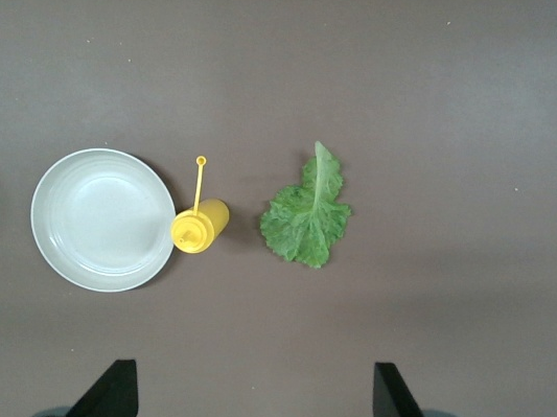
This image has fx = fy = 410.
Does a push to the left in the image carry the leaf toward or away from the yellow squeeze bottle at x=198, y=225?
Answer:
toward
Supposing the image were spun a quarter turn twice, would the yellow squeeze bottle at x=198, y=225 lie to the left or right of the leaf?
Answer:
right
